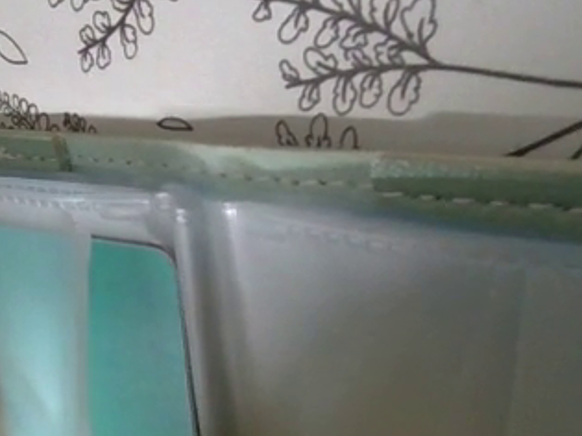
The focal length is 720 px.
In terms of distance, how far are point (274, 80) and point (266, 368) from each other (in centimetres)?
3.1

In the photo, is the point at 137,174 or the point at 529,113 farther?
the point at 137,174

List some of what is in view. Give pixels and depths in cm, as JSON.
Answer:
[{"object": "teal credit card", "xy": [139, 374], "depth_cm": 8.9}]

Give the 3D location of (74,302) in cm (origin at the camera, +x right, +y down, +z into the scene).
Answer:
(-2.9, 1.1, 9.3)

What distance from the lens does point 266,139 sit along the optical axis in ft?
0.248

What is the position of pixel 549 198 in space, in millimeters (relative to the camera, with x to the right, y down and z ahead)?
(20, -1, 61)

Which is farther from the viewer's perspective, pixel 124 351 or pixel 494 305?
pixel 124 351

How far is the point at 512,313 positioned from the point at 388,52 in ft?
0.082

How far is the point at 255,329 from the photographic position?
7.8 cm

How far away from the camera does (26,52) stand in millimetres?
92

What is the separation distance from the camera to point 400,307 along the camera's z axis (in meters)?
0.069

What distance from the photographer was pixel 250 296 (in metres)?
0.078

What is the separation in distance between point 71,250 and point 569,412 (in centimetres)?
6.0

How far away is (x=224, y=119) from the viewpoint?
78mm

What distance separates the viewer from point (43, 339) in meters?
0.098

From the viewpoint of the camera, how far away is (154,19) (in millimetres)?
80

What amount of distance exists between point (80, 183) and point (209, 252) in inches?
0.77
